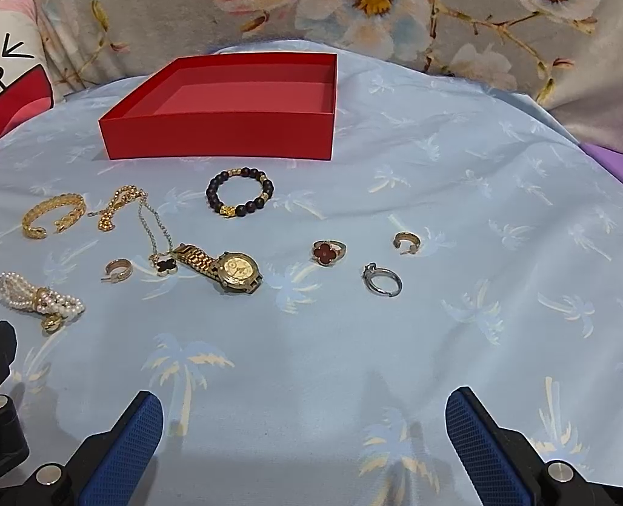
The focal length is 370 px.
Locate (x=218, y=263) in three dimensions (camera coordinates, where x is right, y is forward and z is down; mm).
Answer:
(-52, 207, 5)

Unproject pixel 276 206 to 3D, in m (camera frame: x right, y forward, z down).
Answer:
(-0.026, 0.281, -0.035)

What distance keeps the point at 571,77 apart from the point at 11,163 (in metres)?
0.891

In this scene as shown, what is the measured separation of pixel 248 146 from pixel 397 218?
0.534 feet

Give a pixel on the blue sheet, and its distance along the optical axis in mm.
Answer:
(485, 178), 346 mm

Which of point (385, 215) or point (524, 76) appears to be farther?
point (524, 76)

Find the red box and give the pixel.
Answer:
(225, 136)

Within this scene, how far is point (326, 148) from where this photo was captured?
0.347 meters

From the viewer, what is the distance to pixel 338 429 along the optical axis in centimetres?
14.2

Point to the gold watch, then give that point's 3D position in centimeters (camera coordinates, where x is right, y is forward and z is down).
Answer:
(231, 269), at (-4.4, 20.3, 0.9)

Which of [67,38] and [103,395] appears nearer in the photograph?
[103,395]

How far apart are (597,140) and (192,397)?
0.768 m

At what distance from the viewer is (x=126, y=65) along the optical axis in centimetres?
59.0

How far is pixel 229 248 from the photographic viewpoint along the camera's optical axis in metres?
0.237

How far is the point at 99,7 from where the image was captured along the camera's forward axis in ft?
1.630

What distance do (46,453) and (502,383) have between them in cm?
21.8

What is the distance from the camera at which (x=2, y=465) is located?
6.7cm

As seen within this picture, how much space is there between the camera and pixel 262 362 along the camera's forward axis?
0.550 feet

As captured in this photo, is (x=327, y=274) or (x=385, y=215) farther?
(x=385, y=215)

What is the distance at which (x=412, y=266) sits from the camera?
0.754 feet
